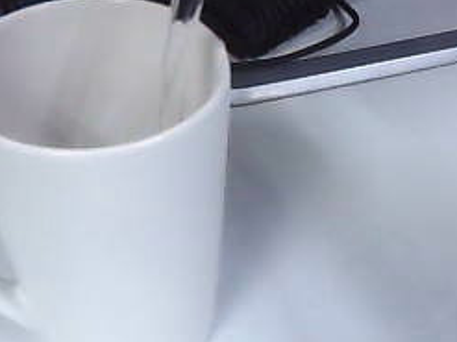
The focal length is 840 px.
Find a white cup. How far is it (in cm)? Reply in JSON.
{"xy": [104, 200], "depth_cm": 24.4}
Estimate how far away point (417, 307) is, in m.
0.355
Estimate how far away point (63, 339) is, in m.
0.306
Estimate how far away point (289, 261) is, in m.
0.372
